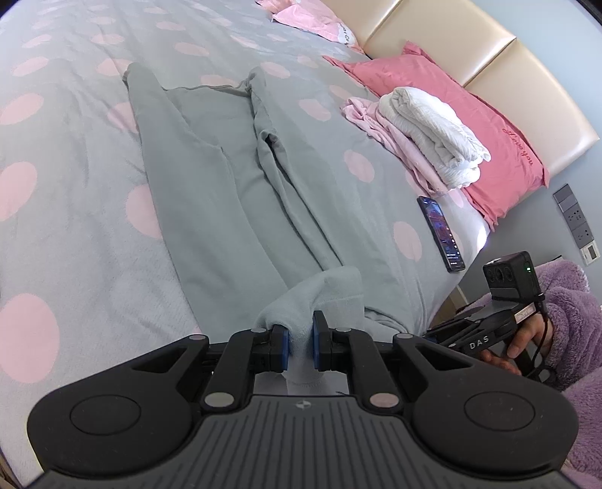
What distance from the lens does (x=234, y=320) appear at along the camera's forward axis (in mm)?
230

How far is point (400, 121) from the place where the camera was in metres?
0.509

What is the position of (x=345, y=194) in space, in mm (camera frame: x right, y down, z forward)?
(60, -81, 390)

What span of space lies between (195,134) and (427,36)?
3.447 feet

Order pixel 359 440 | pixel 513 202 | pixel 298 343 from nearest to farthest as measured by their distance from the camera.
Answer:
pixel 359 440, pixel 298 343, pixel 513 202

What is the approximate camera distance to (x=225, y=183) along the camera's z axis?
294 millimetres

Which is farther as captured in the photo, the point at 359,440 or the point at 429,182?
the point at 429,182

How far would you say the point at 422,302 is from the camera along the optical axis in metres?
0.371

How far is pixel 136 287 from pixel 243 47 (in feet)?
1.904

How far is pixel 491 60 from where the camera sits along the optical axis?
0.663 meters

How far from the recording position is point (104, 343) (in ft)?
0.550

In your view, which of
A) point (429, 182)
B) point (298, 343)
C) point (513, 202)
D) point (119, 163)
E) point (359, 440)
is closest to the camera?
point (359, 440)

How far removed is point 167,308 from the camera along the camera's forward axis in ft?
0.681

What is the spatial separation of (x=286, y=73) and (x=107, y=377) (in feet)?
2.047

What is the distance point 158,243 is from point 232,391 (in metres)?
0.205

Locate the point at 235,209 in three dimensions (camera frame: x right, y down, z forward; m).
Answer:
(-0.070, -0.044, 0.284)

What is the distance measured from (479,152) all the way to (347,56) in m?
0.614

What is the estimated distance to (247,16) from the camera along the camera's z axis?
2.188 feet

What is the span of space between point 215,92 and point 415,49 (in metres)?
0.899

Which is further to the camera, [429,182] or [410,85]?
[410,85]

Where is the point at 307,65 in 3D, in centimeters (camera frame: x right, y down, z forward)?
(1.1, -47.6, 60.6)

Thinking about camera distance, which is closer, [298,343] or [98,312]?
[298,343]

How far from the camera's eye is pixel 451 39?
72.5 cm
